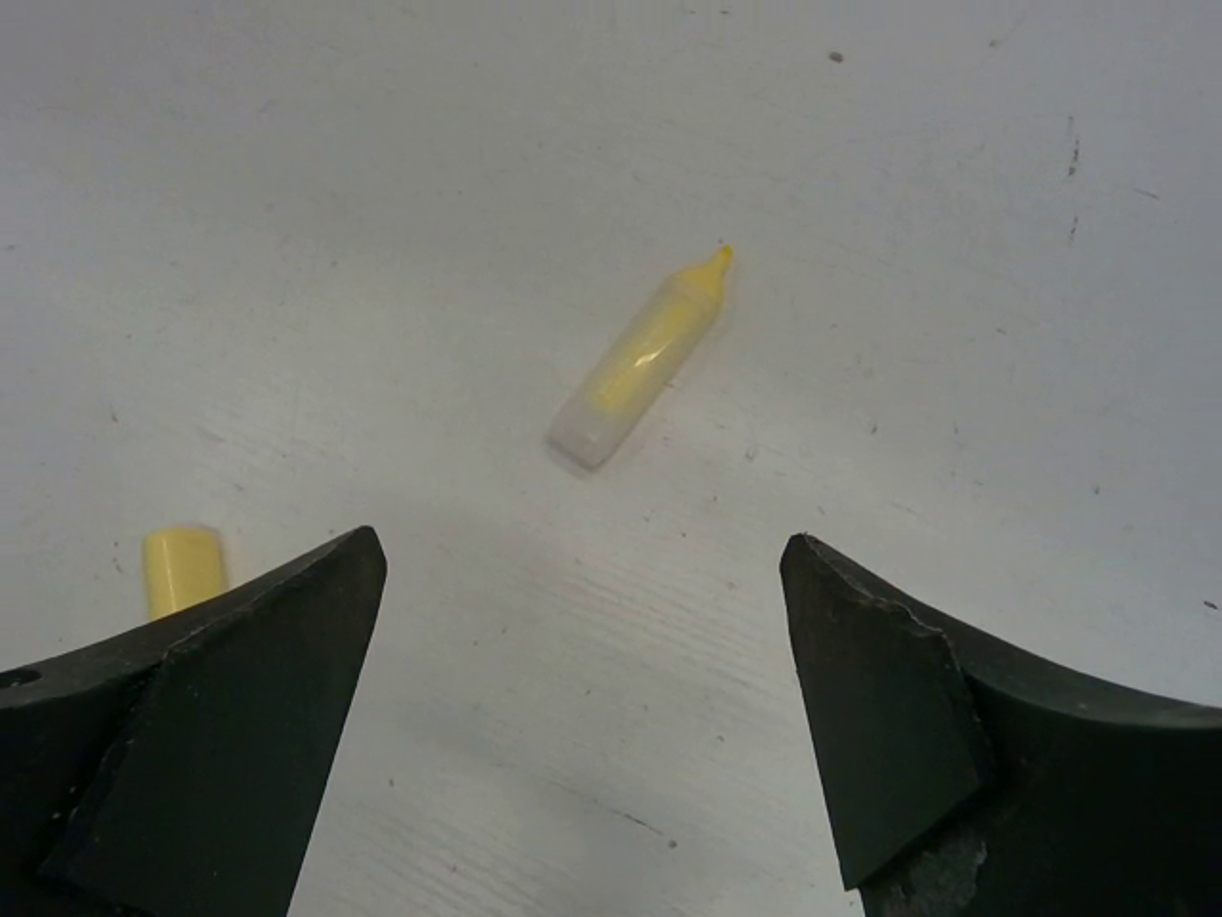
Seen from the camera, the yellow marker at (631, 377) lies at a depth of 270 millimetres.
The yellow marker at (631, 377) has a width of 24 millimetres.
